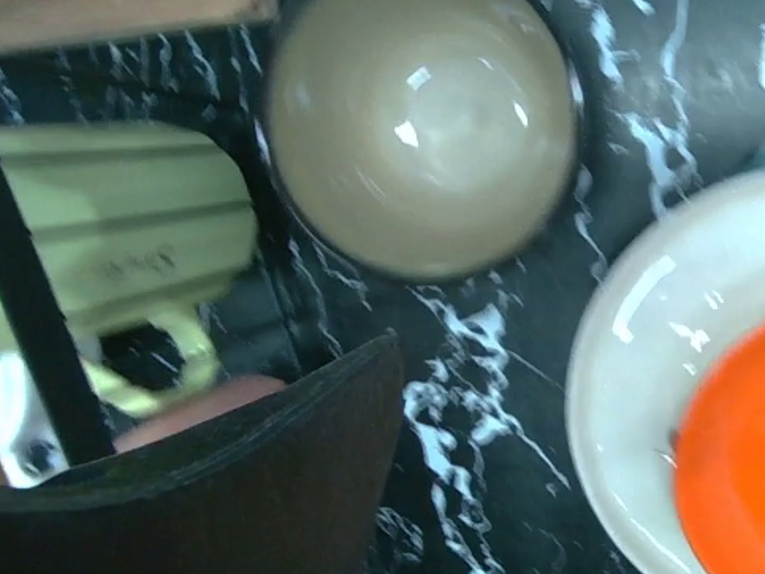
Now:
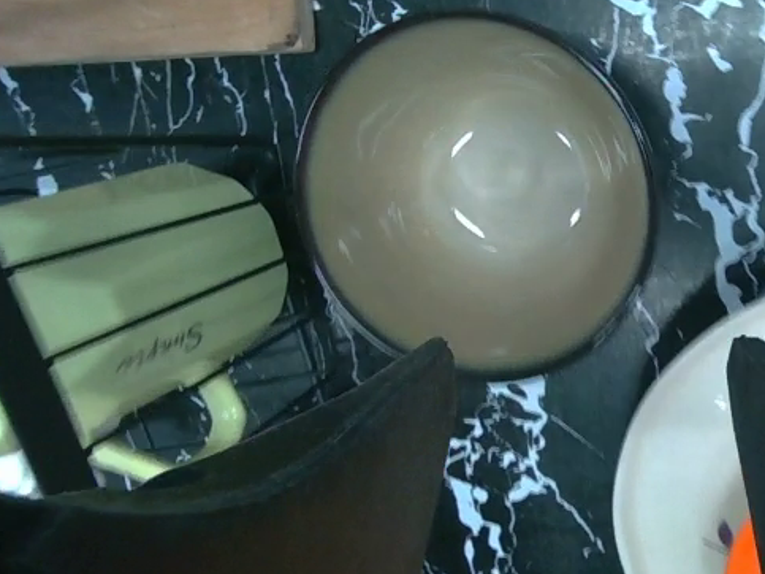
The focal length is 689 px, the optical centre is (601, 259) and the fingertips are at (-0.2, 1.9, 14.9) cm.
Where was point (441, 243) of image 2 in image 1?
[395, 175]
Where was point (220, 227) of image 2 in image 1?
[191, 165]
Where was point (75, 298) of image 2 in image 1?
[55, 196]
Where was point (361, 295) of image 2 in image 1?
[322, 217]
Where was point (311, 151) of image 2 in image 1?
[274, 82]
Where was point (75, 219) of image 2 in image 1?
[55, 140]
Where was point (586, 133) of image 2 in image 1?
[523, 67]
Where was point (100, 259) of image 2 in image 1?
[79, 173]
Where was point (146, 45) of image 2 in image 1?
[123, 20]
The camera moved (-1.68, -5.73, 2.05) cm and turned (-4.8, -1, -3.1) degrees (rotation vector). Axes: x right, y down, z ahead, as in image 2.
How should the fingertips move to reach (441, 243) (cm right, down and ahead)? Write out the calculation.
In image 1: (395, 175)
Lens distortion: small
With the camera's turn undone = (395, 175) rotated by (4.8, 1, 3.1) degrees = (412, 105)
Disparity in y = 105 - 243 = -138 px
Pixels from centre = 105 - 259 = -154 px
Depth = (focal length · move down - pixels from centre · move ahead) / disparity = (689 · (-5.73) - (-154) · 2.05) / (-138) = (-3947.97 - (-315.7)) / (-138) = -3632.27 / (-138) = 26.3 cm
Right of the camera = (x - centre x) · depth / focal length = (441 - 601) · 26.3 / 689 = -6.1 cm
Down from the camera = (y - centre y) · depth / focal length = (243 - 259) · 26.3 / 689 = -0.6 cm
From the fingertips = (right, down, depth) - fingertips = (-6.1, -0.6, 26.3) - (-0.2, 1.9, 14.9) = (-5.9, -2.5, 11.4) cm
Between the fingers? no
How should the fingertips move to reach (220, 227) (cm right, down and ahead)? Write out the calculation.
In image 1: (191, 165)
Lens distortion: small
With the camera's turn undone = (191, 165) rotated by (4.8, 1, 3.1) degrees = (208, 85)
Disparity in y = 85 - 227 = -142 px
Pixels from centre = 85 - 259 = -174 px
Depth = (focal length · move down - pixels from centre · move ahead) / disparity = (689 · (-5.73) - (-174) · 2.05) / (-142) = (-3947.97 - (-356.7)) / (-142) = -3591.27 / (-142) = 25.3 cm
Right of the camera = (x - centre x) · depth / focal length = (220 - 601) · 25.3 / 689 = -14.0 cm
Down from the camera = (y - centre y) · depth / focal length = (227 - 259) · 25.3 / 689 = -1.2 cm
From the fingertips = (right, down, depth) - fingertips = (-14.0, -1.2, 25.3) - (-0.2, 1.9, 14.9) = (-13.8, -3.1, 10.4) cm
Between the fingers? no
